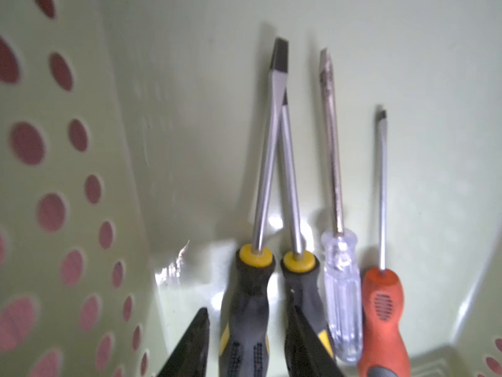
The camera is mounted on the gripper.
In tool terms, how much left/right and up/down until the tool tip points at the screwdriver at pixel x=384, y=362 in metres? No need to be exact. Reply in plain English.
Answer: Move 0.07 m right and 0.04 m down to align with the screwdriver at pixel x=384, y=362.
